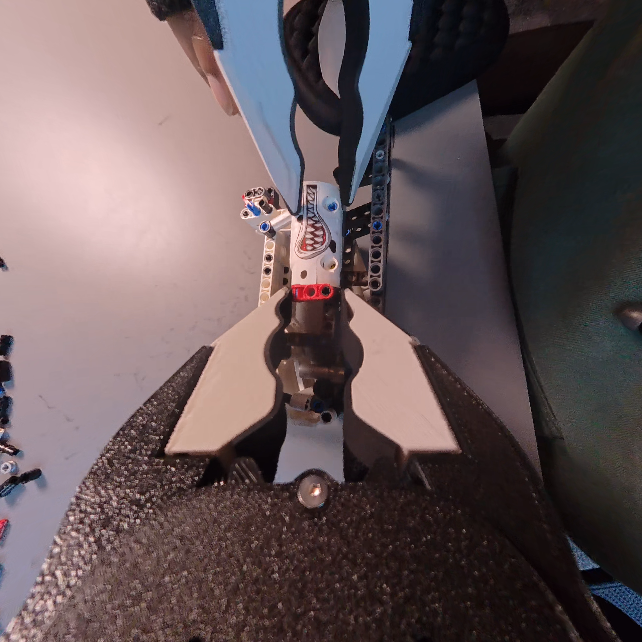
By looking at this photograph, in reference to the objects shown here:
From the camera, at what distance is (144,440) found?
0.065m

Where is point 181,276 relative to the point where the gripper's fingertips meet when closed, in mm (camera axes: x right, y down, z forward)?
(-110, -21, 60)

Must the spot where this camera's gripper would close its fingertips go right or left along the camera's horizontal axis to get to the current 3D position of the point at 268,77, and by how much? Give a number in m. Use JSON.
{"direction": "left", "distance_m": 0.019}

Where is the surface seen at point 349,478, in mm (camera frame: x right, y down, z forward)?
(20, 109, 187)

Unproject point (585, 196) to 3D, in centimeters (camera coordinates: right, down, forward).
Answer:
(14.3, -6.7, 14.5)

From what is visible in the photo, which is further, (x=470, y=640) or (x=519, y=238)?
(x=519, y=238)

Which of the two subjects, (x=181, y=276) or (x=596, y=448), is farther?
(x=181, y=276)

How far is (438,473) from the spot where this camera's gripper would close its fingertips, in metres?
0.108

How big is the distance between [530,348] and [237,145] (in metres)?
0.276

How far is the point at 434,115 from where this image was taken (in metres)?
0.224

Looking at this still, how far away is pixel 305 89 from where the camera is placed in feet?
0.702

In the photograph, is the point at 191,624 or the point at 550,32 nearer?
the point at 191,624

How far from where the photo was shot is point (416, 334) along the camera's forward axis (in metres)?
0.202

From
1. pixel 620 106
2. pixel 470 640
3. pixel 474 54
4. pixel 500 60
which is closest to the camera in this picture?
pixel 470 640

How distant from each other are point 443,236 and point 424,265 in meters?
0.029

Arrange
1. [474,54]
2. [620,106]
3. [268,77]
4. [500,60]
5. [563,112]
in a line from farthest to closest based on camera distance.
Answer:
[500,60] > [474,54] > [563,112] > [620,106] > [268,77]

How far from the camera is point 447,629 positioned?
0.123ft

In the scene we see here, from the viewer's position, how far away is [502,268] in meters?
0.206

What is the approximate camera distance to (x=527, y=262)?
185 millimetres

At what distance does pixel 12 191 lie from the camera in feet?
0.736

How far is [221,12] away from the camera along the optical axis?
0.266 feet

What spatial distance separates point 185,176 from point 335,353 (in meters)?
0.200

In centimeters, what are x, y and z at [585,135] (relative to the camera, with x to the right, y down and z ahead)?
(14.5, -10.2, 14.8)

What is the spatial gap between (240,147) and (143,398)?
8.43 inches

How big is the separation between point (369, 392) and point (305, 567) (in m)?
0.043

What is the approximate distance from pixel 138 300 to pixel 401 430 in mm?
221

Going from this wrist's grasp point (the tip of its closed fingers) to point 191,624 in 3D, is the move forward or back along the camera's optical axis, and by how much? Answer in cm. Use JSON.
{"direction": "back", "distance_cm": 11.5}
